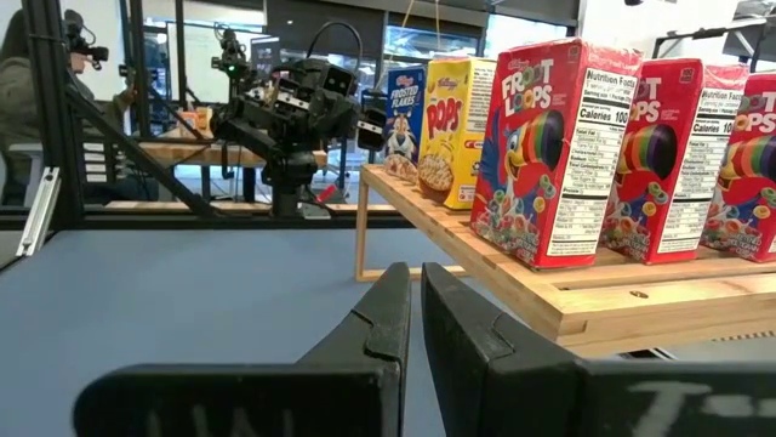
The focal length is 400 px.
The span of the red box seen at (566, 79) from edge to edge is 3.1 inches.
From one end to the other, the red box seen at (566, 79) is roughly 4.8 inches.
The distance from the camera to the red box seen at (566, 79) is 8.1 inches.
